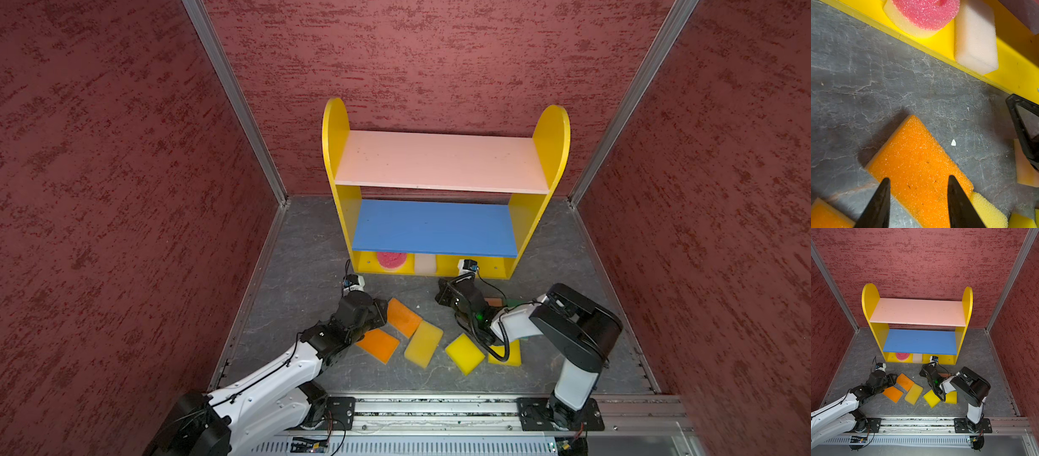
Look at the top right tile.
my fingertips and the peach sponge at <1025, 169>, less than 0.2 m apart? No.
